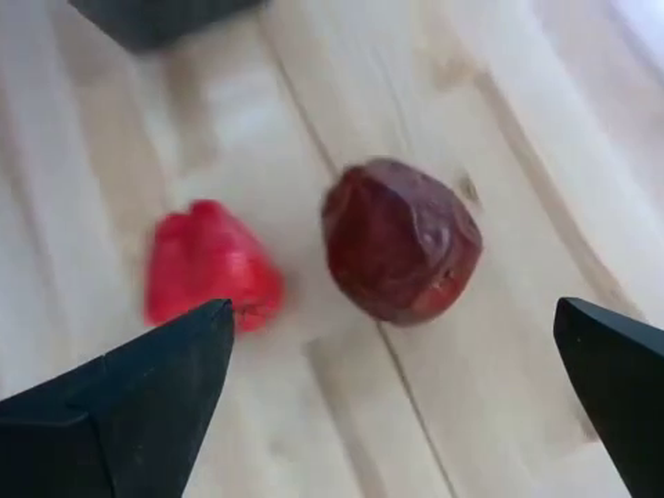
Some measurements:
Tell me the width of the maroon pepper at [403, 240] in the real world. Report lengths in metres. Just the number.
0.080
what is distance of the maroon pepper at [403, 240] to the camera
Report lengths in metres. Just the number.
0.197
